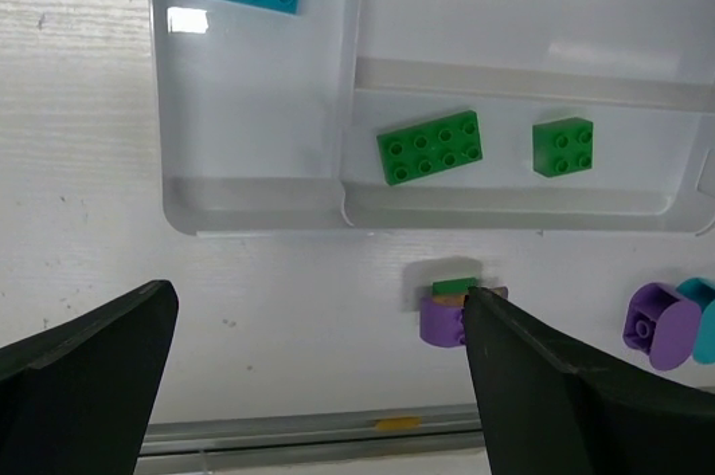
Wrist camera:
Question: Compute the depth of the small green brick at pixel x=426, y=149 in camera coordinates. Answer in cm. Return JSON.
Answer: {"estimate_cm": 33}

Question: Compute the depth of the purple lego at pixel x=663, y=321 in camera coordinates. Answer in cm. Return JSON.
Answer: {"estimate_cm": 40}

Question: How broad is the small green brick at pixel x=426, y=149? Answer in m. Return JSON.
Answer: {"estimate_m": 0.03}

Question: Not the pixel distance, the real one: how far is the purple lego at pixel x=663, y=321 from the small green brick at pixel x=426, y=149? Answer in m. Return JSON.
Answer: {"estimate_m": 0.23}

